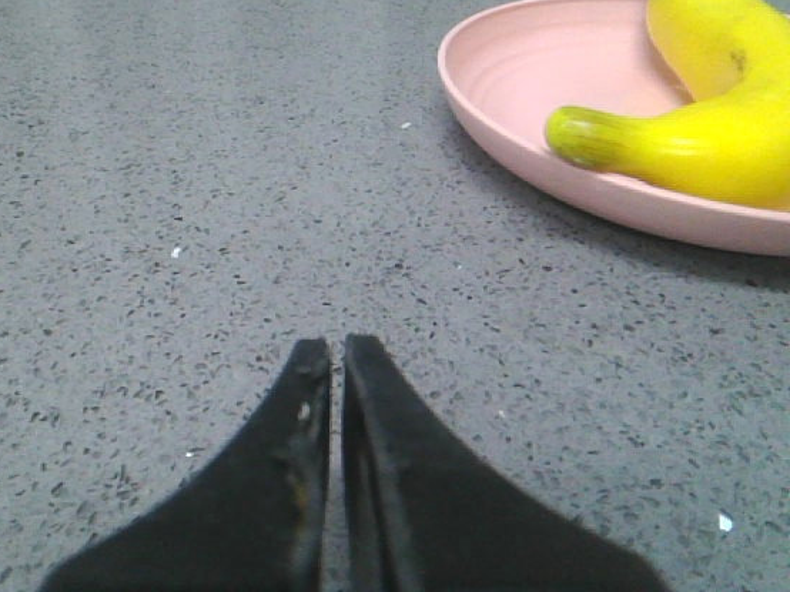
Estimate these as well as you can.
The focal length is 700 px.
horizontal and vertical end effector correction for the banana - 11 centimetres to the right; 2 centimetres up.
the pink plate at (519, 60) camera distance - 32 centimetres.
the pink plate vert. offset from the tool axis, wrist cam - 3 centimetres up.
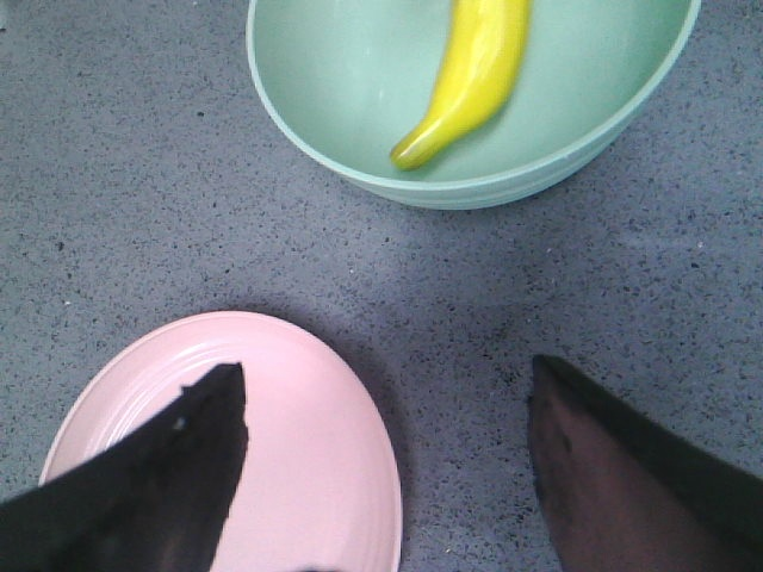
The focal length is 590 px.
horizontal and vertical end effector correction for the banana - 5 centimetres to the right; 6 centimetres up.
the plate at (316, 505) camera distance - 29 centimetres.
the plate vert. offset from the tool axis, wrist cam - 14 centimetres down.
